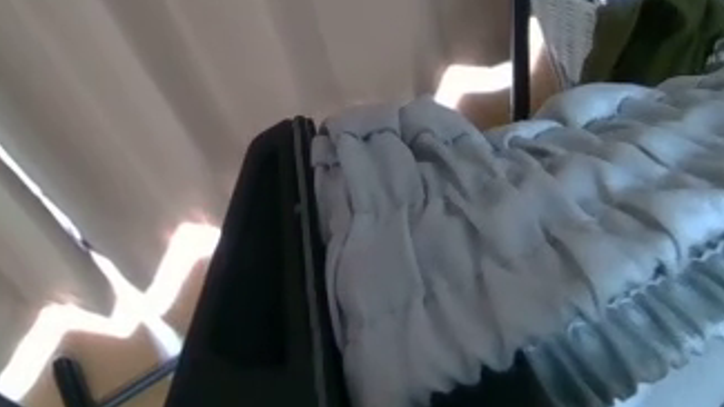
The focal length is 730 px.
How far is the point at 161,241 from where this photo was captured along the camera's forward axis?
122.0cm

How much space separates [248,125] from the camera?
3.709 feet

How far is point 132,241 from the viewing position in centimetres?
116.9

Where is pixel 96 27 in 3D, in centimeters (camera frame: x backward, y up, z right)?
(-87.6, 22.0, -33.2)

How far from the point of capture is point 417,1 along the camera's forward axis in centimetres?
113.9

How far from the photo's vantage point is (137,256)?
119.4 cm

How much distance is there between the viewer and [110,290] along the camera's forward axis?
3.931ft

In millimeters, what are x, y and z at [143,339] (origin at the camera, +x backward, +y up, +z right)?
(-1214, -231, -371)

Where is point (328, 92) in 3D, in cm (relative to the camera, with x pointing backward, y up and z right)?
(-118.0, 18.0, -5.6)

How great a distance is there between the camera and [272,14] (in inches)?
39.43

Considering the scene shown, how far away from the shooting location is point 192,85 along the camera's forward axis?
3.386 ft

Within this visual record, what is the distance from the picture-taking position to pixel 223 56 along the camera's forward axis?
1.028 m
